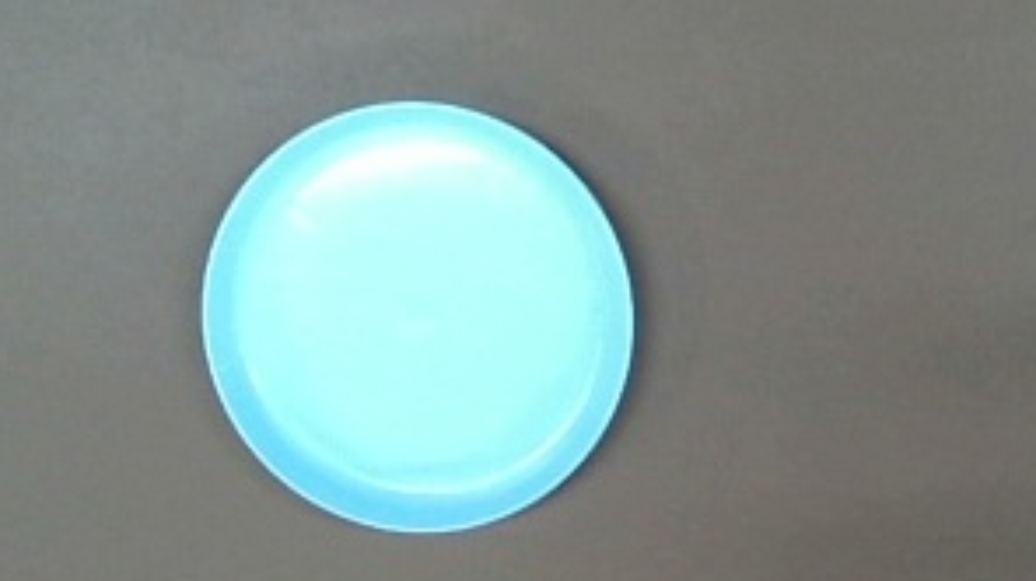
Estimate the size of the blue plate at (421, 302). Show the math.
Real size ≈ 18.5 cm
Opposite edges: (418, 103), (418, 530)
Apparent size = 530 - 103 = 427 px
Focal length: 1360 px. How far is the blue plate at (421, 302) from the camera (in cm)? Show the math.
Distance = focal length * real size / apparent size = 1360 * 18.5 / 427 = 58.9 cm
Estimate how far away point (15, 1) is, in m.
0.577
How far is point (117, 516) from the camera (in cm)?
61.6
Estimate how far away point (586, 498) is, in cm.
61.4
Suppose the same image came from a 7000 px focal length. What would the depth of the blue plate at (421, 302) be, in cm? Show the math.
Distance = focal length * real size / apparent size = 7000 * 18.5 / 427 = 303.3 cm
